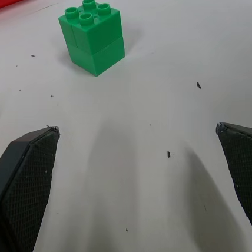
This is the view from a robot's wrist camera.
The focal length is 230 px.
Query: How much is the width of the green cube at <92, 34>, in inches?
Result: roughly 1.7 in
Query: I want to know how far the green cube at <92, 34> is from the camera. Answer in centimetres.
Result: roughly 14.9 cm
